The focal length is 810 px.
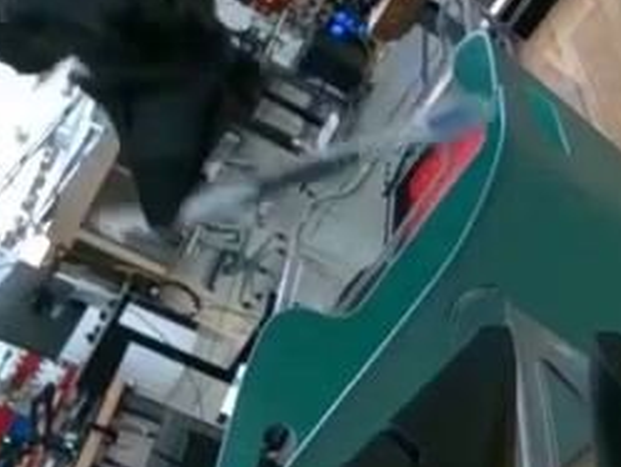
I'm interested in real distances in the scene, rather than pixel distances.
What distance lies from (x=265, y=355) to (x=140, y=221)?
0.15 m

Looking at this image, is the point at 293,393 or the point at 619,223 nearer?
the point at 619,223

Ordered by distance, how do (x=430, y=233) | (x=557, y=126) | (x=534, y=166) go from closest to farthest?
1. (x=534, y=166)
2. (x=557, y=126)
3. (x=430, y=233)

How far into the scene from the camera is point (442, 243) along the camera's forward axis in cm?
49.3

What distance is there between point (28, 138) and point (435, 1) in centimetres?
294.8

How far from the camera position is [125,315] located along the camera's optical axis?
3.86 m

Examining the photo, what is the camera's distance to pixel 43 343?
12.322ft

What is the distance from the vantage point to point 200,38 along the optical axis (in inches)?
15.53

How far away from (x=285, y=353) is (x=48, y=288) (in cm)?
348.7

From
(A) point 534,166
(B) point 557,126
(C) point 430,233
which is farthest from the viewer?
(C) point 430,233

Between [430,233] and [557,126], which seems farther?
[430,233]

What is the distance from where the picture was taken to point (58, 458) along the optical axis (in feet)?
12.15

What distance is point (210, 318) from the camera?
4521 mm

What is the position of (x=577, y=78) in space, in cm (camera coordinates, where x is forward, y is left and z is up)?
(57.7, -19.8, 11.6)

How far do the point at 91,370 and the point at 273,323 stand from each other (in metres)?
3.42

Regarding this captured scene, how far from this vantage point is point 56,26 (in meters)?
0.36

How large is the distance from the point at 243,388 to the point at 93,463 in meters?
3.37

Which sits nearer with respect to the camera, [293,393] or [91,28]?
[91,28]

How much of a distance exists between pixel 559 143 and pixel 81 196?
418.4cm

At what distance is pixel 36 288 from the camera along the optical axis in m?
3.83

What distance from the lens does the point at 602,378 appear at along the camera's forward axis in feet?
0.29

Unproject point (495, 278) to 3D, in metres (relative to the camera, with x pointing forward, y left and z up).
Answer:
(0.286, -0.067, -0.016)

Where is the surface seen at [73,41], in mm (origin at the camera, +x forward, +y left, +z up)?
(373, 98, 82)
